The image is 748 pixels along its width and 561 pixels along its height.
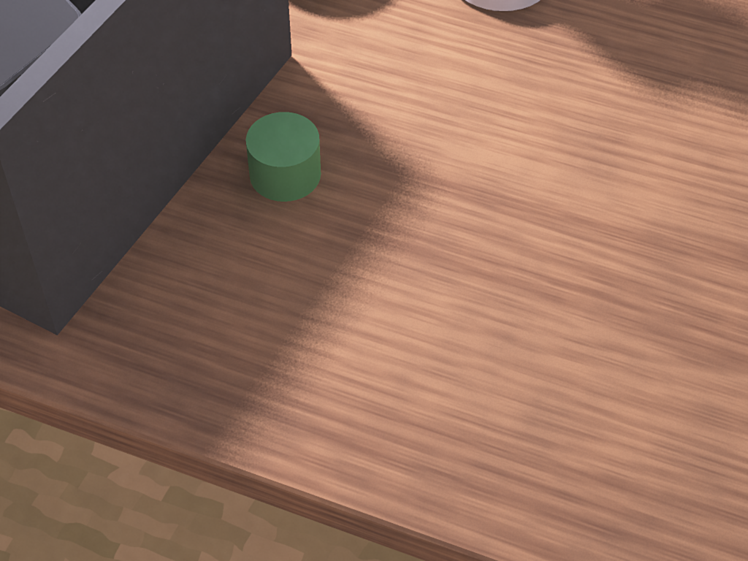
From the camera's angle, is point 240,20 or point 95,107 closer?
point 95,107

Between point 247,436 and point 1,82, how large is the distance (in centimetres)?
28.2

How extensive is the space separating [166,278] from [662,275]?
295 millimetres

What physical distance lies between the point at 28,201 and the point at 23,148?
0.115 ft

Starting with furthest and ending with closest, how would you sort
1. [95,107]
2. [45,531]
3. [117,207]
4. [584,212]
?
[45,531]
[584,212]
[117,207]
[95,107]

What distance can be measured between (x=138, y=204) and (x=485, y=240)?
20.9 centimetres

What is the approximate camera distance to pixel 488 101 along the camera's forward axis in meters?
0.911

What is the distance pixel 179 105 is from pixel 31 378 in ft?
0.591

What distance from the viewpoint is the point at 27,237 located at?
0.727 metres

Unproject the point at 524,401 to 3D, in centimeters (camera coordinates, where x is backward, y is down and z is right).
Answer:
(-77.6, 6.8, 8.4)

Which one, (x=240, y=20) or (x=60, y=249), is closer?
(x=60, y=249)

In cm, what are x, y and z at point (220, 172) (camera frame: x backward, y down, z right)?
(-87.4, -6.8, -9.6)

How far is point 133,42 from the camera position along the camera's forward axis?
0.743m

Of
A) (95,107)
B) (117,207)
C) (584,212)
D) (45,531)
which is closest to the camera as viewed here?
(95,107)

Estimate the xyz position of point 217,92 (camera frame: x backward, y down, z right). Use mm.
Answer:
(-856, -116, -97)

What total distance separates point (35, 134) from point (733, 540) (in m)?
0.415

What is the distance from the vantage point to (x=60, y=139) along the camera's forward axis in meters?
0.717

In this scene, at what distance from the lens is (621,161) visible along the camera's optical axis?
0.881 meters

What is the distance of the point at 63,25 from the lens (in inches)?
34.27

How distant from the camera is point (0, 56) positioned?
0.870m

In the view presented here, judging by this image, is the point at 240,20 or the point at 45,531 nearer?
the point at 240,20

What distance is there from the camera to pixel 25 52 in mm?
867

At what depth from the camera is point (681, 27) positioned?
3.124 ft
